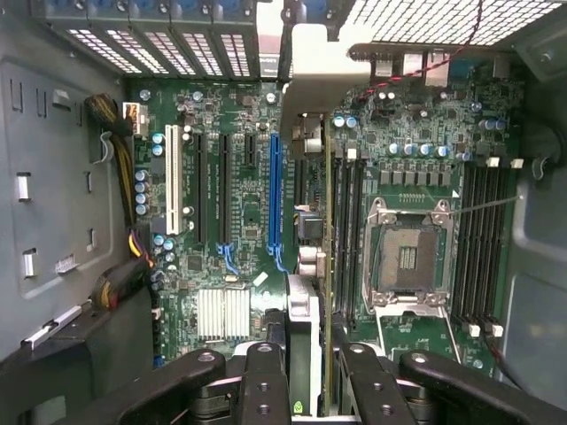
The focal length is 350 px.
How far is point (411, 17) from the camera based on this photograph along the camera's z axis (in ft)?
0.666

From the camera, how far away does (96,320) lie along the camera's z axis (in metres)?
0.206

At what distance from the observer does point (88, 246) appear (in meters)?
0.230

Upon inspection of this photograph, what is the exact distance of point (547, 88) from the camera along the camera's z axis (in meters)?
0.264

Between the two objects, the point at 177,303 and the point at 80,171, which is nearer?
the point at 80,171

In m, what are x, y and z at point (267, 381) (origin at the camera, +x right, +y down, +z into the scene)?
(-0.004, 0.041, 0.086)

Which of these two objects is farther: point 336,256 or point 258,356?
point 336,256

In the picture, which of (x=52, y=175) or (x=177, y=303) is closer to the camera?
(x=52, y=175)

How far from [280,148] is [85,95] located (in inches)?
5.46

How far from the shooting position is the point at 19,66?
0.162 meters

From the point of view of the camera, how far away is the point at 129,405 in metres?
0.077

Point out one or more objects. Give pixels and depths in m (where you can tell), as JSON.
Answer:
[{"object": "CPU socket", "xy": [407, 257], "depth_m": 0.300}, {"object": "heatsink", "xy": [221, 312], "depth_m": 0.295}, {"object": "gpu", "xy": [306, 328], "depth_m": 0.126}, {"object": "silver end bracket", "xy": [311, 63]}]

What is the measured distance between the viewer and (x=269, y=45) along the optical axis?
0.660 ft

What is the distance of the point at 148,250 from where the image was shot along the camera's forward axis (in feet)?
0.926

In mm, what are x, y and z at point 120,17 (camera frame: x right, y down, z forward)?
(-79, -98, 168)

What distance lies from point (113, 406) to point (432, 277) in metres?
0.281

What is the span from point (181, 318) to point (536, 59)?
32.6cm

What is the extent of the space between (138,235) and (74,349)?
105 millimetres
